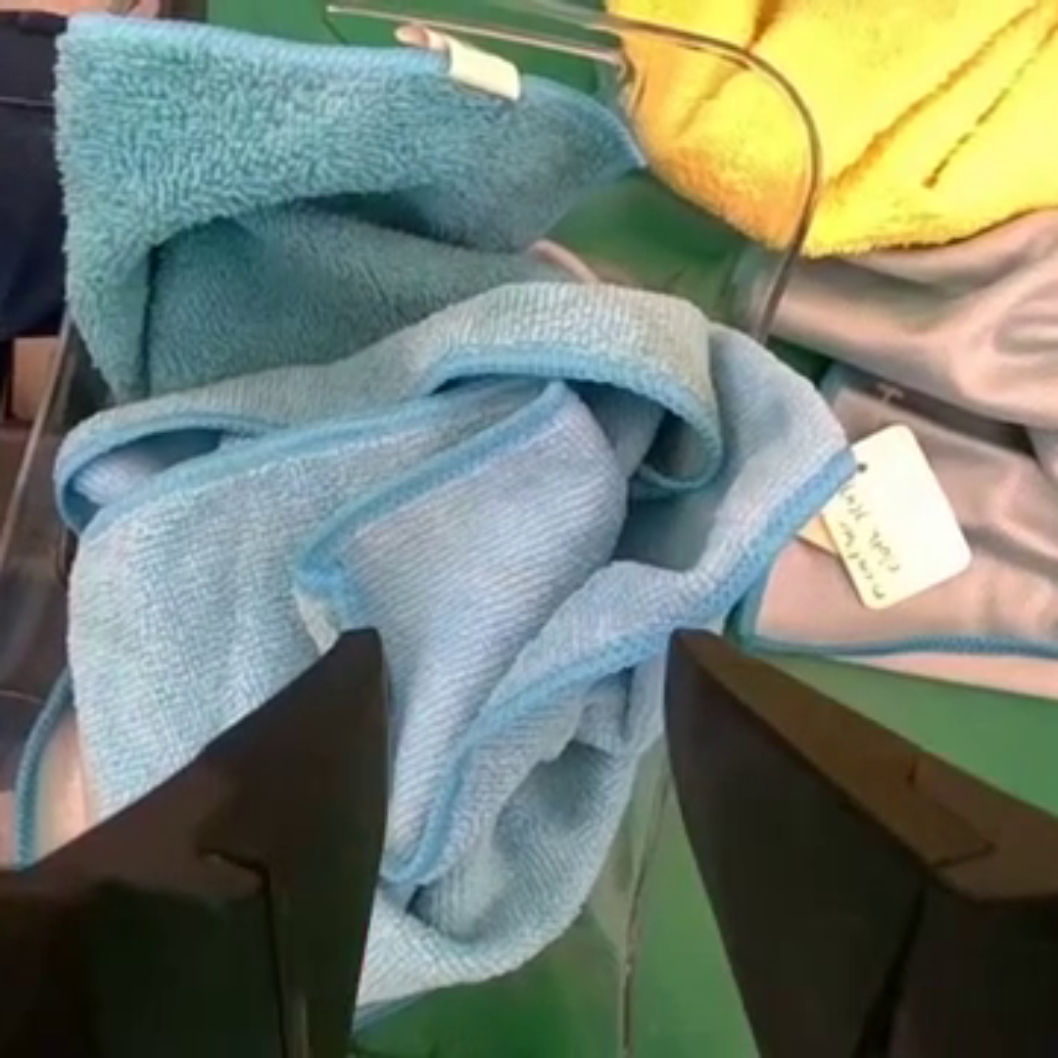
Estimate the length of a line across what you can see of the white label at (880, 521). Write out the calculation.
Physical span ≈ 3.9 cm
Edge pixels: (826, 549), (942, 491)
Span in pixels = sqrt((942 - 826)^2 + (549 - 491)^2) = 130 px
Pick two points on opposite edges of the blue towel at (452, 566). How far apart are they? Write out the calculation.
Physical span ≈ 19.4 cm
Edge pixels: (449, 983), (457, 87)
Span in pixels = sqrt((457 - 449)^2 + (983 - 87)^2) = 896 px
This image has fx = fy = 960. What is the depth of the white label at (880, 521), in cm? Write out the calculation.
Depth = focal length * physical span / span in pixels = 960 * 3.9 / 130 = 28.8 cm
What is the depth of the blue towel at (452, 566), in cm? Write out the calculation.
Depth = focal length * physical span / span in pixels = 960 * 19.4 / 896 = 20.8 cm
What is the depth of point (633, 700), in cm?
20.6
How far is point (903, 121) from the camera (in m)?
0.276
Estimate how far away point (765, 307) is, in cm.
29.9
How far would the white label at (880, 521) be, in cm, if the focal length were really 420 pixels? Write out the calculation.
Depth = focal length * physical span / span in pixels = 420 * 3.9 / 130 = 12.6 cm
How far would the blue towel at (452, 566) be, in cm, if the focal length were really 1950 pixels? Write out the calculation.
Depth = focal length * physical span / span in pixels = 1950 * 19.4 / 896 = 42.2 cm
